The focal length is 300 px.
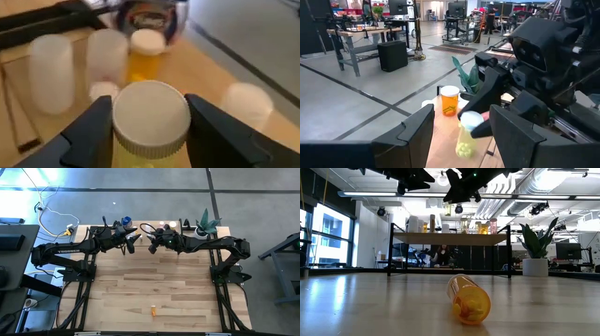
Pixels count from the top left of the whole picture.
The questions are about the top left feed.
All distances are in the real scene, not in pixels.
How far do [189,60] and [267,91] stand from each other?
165.2cm

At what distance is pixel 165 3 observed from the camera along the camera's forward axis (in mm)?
273

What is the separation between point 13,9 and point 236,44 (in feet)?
5.897

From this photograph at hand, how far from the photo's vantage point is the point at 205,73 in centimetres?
31.5

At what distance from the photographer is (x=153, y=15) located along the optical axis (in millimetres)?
281

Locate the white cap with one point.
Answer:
(146, 119)

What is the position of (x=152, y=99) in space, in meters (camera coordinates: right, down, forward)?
(0.001, 0.005, 0.101)

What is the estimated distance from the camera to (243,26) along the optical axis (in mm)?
2333

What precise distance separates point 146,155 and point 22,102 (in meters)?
0.188

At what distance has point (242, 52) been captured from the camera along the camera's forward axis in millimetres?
2093

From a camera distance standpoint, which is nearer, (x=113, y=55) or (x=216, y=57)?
(x=113, y=55)

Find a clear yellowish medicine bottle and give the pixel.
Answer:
[146,152]

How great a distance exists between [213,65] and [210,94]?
0.045 metres

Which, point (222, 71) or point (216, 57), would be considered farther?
point (216, 57)

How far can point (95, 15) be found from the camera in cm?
59.4

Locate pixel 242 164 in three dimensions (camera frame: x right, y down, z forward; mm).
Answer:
(19, 17, 66)

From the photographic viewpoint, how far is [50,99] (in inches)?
9.03

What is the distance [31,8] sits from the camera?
1.983 feet

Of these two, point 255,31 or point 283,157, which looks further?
point 255,31
